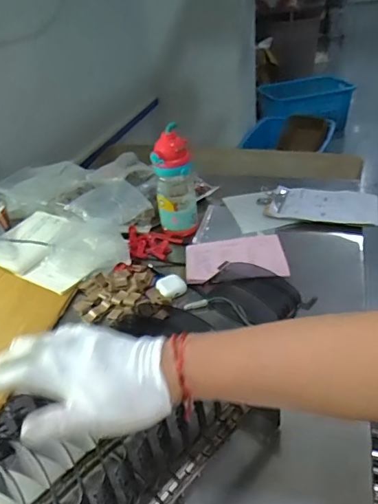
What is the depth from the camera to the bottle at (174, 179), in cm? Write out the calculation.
Opposite edges: (170, 123), (187, 236)
Real size across the view: about 22.2 cm
Size in pixels = sqrt((187 - 170)^2 + (236 - 123)^2) = 114 px
Focal length: about 450 px
Depth = focal length * real size / size in pixels = 450 * 22.2 / 114 = 87.6 cm
